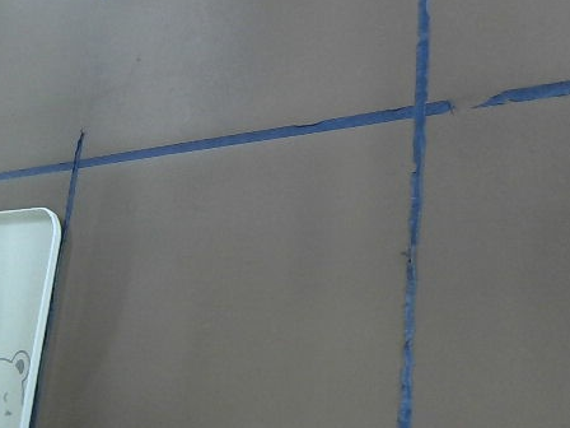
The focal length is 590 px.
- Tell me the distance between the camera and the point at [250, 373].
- Looks like 470 mm.
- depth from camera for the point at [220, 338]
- About 495 mm.
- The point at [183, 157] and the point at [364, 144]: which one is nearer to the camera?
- The point at [364, 144], by the look of it.
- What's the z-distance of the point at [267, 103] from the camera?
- About 528 mm from the camera.
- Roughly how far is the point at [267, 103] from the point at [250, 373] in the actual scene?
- 234 mm or so.
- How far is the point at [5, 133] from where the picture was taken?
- The depth is 761 mm.
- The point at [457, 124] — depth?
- The depth is 425 mm.
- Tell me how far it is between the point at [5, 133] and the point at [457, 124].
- Best guess: 587 mm.
